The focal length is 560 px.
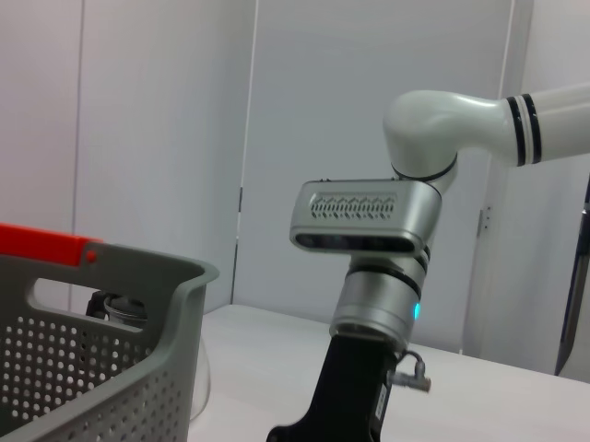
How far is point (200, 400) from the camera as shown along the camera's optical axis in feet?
1.897

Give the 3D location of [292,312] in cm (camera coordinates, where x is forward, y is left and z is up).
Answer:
(96.1, -0.7, -15.2)

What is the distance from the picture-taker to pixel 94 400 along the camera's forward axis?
0.258 meters

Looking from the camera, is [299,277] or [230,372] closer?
[230,372]

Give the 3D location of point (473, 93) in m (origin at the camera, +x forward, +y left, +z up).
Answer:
(0.842, -0.275, 0.195)

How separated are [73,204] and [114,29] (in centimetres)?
19.9

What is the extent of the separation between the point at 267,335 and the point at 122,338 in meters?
0.416

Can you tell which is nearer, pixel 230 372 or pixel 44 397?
pixel 44 397

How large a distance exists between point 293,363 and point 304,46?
501mm

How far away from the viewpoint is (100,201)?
2.091ft

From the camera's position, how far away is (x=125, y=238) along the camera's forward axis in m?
0.687

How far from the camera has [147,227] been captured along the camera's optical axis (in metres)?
0.730

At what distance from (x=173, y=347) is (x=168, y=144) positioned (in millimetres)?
473

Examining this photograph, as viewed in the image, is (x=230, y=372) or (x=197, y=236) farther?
(x=197, y=236)

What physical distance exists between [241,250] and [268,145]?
0.189 meters

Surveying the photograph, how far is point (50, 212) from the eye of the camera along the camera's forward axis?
0.571 m

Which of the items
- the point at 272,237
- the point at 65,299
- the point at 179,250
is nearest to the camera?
the point at 65,299

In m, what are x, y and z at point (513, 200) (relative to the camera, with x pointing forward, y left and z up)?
(0.877, -0.349, 0.037)

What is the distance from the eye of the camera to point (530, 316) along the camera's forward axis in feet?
2.977

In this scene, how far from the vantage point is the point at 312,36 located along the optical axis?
0.902 meters

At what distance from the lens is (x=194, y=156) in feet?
2.677

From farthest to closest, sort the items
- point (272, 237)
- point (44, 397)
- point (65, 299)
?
point (272, 237) → point (65, 299) → point (44, 397)

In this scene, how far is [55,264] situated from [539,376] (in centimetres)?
66.2
